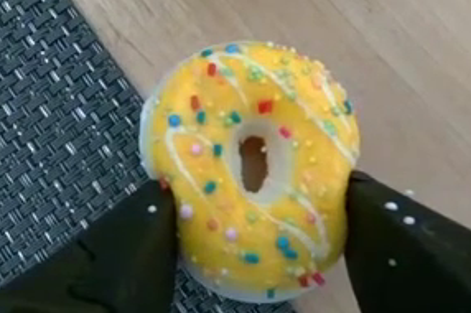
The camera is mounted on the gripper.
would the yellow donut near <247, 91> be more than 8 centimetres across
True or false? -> false
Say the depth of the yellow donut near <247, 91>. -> About 9.7 centimetres.
